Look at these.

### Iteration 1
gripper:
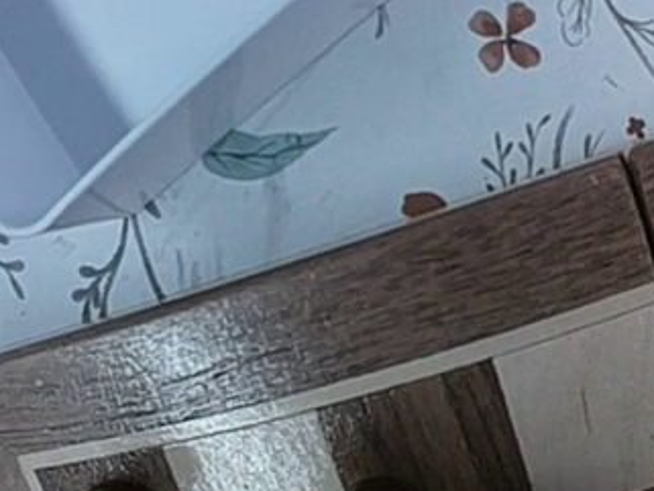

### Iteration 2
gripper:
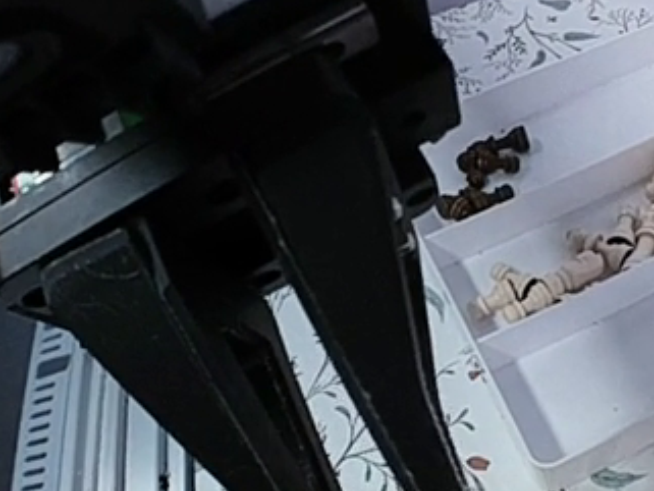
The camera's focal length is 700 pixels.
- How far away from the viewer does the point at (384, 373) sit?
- about 0.104 meters
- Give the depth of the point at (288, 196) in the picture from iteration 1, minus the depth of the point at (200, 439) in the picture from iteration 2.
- 0.027 meters
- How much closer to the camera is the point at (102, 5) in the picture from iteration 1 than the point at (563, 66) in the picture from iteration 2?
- 0.327 meters
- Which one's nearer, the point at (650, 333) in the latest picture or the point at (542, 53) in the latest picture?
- the point at (650, 333) in the latest picture
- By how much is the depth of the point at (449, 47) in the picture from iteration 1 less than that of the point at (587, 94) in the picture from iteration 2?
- 0.353 meters
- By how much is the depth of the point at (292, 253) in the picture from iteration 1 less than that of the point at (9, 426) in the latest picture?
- 0.302 meters
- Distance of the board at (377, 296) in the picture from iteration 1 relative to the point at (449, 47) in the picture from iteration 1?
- about 0.052 meters
